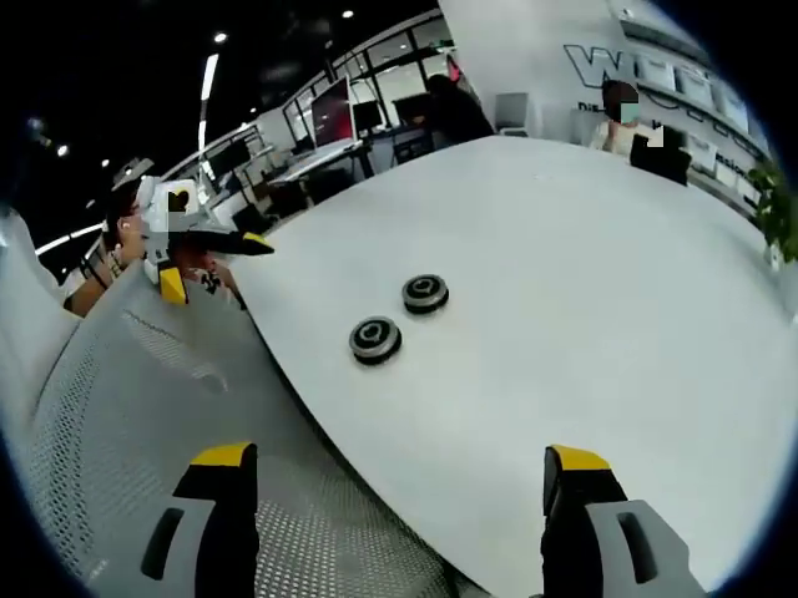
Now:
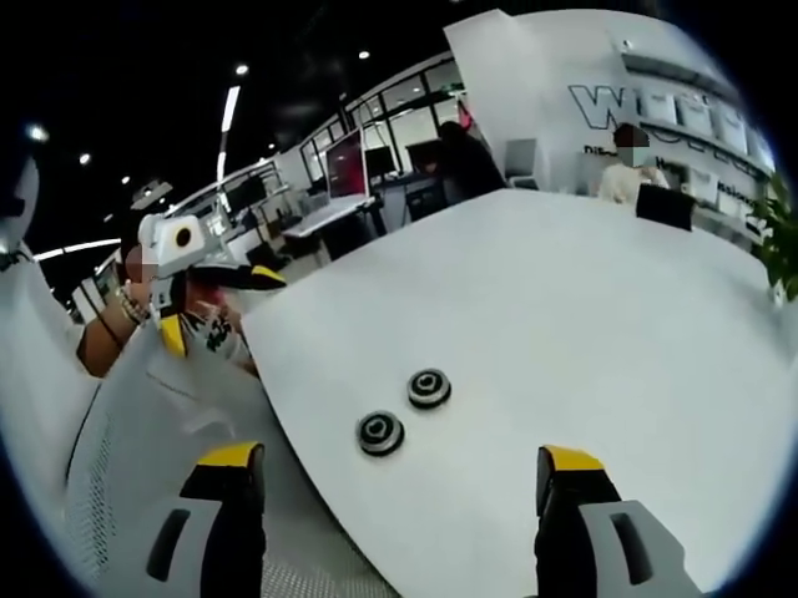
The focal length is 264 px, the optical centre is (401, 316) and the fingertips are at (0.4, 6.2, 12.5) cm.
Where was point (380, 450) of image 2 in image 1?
[375, 355]
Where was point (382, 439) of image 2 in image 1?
[377, 343]
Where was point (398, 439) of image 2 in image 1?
[394, 343]
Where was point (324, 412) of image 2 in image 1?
[316, 330]
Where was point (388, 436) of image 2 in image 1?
[384, 340]
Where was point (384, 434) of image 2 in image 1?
[379, 338]
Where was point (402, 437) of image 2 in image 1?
[398, 342]
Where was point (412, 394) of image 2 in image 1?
[407, 298]
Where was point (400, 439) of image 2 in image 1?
[397, 343]
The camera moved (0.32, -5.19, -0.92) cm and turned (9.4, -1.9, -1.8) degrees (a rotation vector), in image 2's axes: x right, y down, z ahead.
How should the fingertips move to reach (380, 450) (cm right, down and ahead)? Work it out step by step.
In image 1: (375, 355)
Lens distortion: too large to triangulate
Depth ~ 20.5 cm
Right of the camera ~ -1.8 cm
Down from the camera ~ 11.5 cm
From the fingertips = (right, down, depth) - fingertips = (-1.8, 11.5, 20.5) - (0.4, 6.2, 12.5) = (-2.2, 5.3, 8.0) cm
Would the fingertips close on that exact spot? no
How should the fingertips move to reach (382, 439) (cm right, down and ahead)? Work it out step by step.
In image 1: (377, 343)
Lens distortion: too large to triangulate
Depth ~ 20.9 cm
Right of the camera ~ -1.7 cm
Down from the camera ~ 10.6 cm
From the fingertips = (right, down, depth) - fingertips = (-1.7, 10.6, 20.9) - (0.4, 6.2, 12.5) = (-2.1, 4.4, 8.4) cm
Would the fingertips close on that exact spot? no
